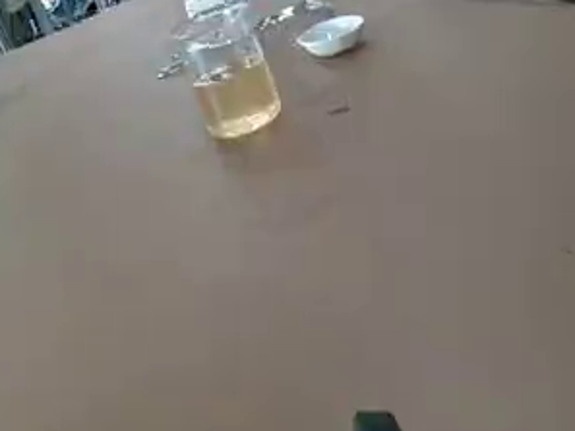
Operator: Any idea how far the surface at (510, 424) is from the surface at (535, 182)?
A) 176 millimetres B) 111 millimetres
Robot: A
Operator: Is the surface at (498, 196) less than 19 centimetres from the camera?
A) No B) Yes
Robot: A
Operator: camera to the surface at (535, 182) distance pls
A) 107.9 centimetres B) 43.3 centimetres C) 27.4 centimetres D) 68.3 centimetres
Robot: B
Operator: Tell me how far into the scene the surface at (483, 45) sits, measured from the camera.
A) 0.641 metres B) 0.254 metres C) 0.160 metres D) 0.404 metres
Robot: A
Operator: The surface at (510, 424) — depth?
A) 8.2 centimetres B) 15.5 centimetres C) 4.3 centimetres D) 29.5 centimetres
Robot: D
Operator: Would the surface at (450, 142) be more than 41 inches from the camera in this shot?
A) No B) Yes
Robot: A
